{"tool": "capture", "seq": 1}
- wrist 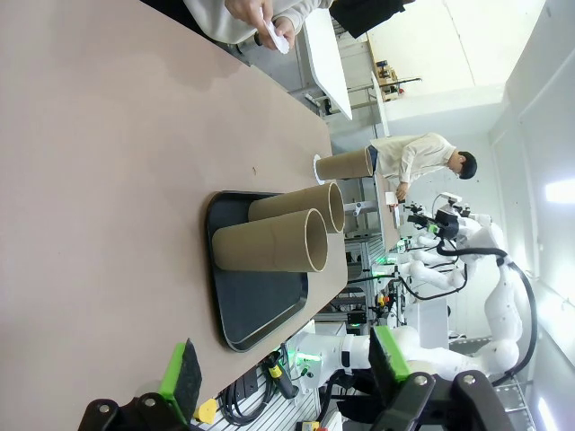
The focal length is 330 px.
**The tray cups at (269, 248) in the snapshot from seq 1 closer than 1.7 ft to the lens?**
Yes

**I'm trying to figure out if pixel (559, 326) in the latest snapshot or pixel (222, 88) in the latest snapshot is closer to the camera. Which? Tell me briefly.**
Pixel (222, 88) in the latest snapshot is the nearer one.

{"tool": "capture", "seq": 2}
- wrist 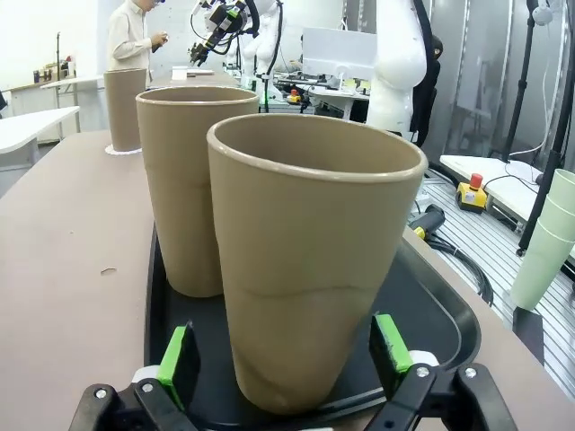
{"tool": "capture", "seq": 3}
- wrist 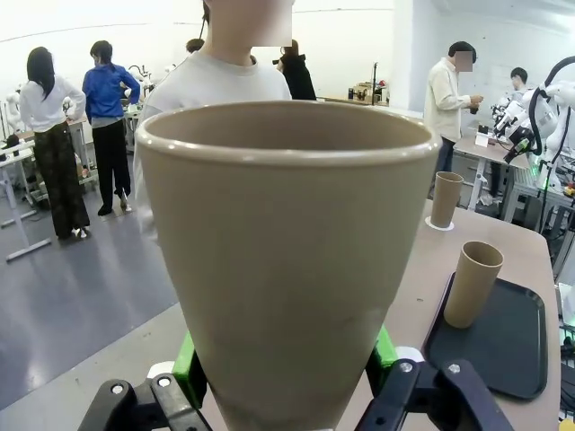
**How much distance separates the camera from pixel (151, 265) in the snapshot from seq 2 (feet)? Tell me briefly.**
Roughly 0.9 ft from the viewpoint.

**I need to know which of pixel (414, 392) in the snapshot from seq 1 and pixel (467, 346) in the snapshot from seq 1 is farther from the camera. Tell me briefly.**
Pixel (467, 346) in the snapshot from seq 1 sits farther back.

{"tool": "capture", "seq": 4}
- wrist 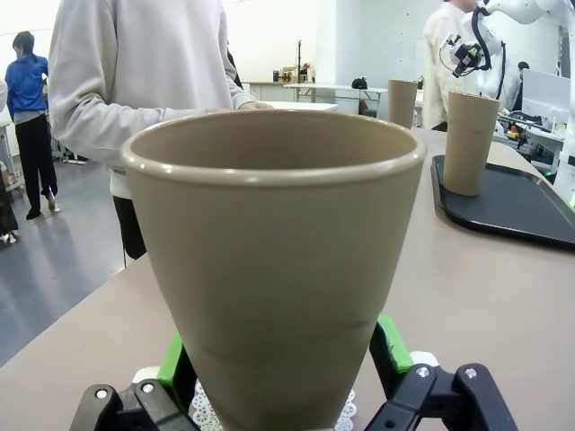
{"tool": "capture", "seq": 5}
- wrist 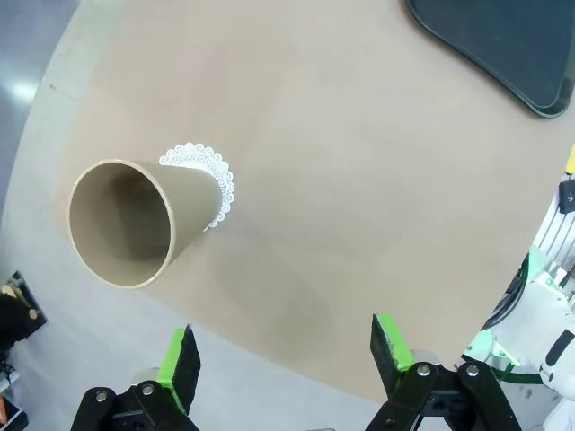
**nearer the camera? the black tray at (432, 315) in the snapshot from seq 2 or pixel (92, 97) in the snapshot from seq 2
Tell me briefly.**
The black tray at (432, 315) in the snapshot from seq 2, by the look of it.

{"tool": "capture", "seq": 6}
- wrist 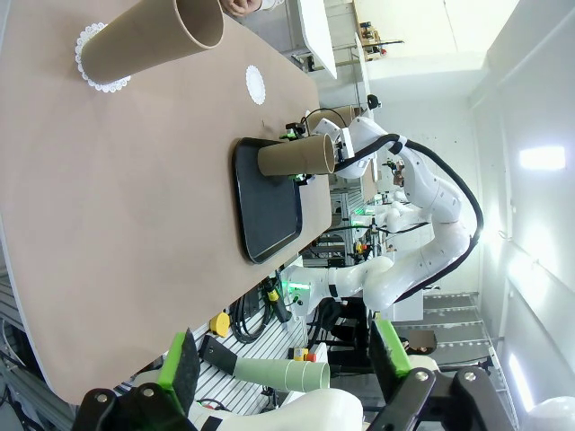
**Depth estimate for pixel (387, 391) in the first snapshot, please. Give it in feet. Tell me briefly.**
Pixel (387, 391) in the first snapshot sits about 0.3 ft away.

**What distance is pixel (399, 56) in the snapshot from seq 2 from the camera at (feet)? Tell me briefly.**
The camera is 1.9 ft from pixel (399, 56) in the snapshot from seq 2.

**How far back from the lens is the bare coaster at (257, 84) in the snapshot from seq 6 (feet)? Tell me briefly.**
The depth is 2.4 ft.

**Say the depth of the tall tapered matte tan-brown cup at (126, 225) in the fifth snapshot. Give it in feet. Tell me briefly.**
Close to 0.8 ft.

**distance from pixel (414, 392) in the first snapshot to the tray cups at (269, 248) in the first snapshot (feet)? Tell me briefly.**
About 1.1 ft.

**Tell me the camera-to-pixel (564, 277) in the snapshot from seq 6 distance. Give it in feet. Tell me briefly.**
Its depth is about 7.7 ft.

